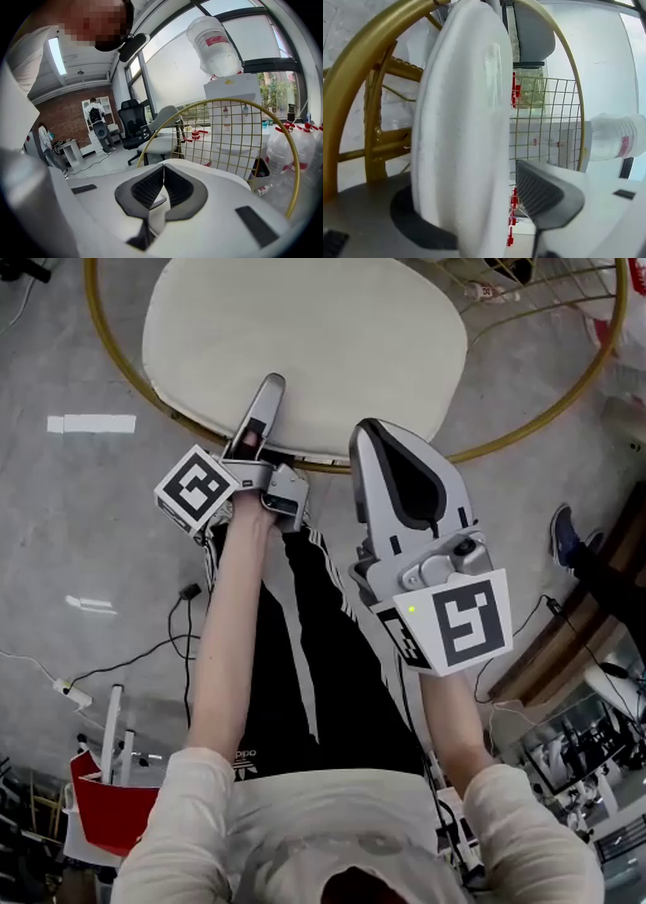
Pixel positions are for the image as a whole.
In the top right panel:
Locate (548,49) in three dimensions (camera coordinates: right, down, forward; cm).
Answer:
(42.5, -50.4, 59.5)

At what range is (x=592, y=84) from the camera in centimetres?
89.4

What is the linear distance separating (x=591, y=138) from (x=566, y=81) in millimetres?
835

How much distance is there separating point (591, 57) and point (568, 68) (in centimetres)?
31.3

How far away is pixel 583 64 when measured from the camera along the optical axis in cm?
87.6

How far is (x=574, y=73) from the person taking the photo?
0.26 m

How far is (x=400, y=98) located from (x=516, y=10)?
855mm

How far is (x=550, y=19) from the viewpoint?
13.0cm

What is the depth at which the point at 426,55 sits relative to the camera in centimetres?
56.0

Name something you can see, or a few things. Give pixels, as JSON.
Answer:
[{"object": "round gold metal hoop chair", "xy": [328, 115]}]

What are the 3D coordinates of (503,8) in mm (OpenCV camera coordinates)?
(219, -1338, 874)

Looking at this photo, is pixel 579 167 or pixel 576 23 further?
pixel 576 23

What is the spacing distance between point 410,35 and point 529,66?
2.060ft

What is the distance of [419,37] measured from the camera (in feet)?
1.56

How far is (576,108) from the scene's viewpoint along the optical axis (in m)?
1.00

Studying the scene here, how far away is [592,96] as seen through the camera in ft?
3.02

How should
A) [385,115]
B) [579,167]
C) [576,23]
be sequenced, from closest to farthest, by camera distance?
[579,167], [385,115], [576,23]
